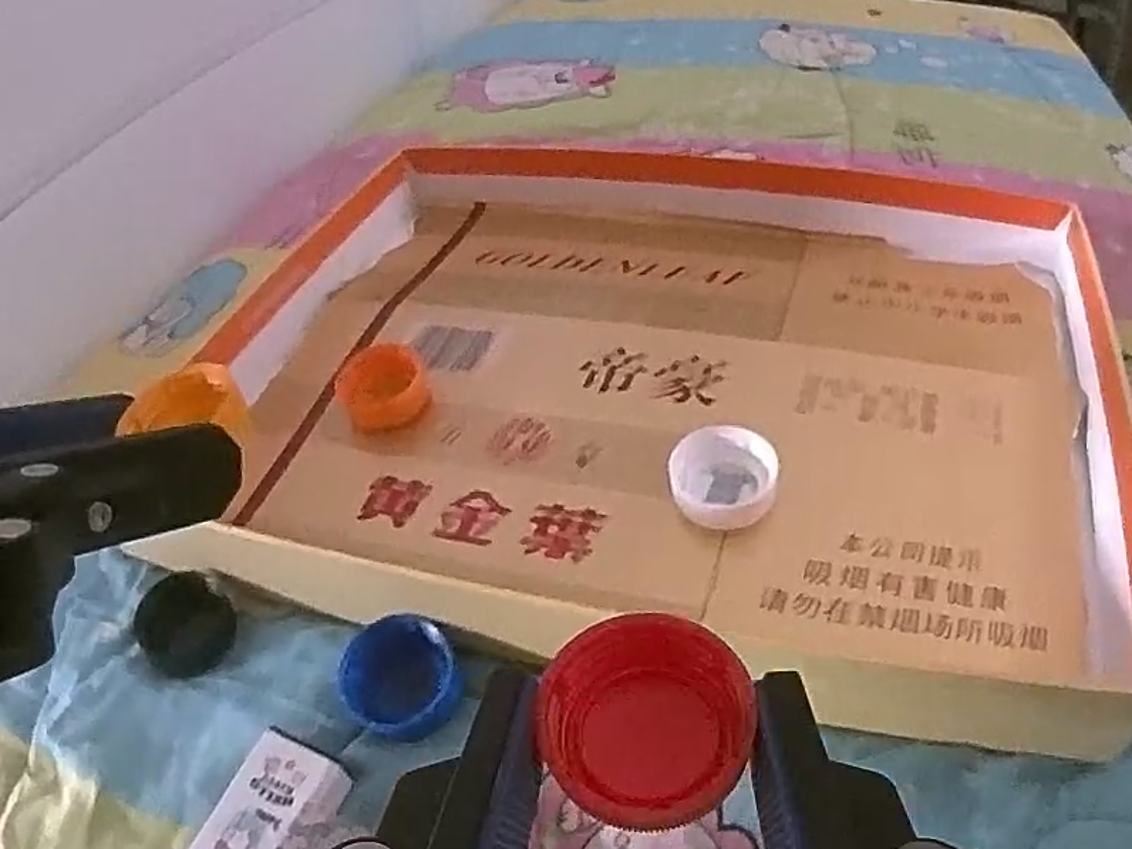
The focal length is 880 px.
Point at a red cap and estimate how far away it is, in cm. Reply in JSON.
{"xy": [649, 703], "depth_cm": 11.7}
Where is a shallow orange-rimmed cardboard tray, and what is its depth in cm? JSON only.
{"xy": [956, 549], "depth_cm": 23.7}
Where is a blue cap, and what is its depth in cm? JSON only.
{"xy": [396, 677], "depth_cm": 21.1}
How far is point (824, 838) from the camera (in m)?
0.080
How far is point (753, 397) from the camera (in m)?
0.283
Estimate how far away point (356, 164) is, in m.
0.456
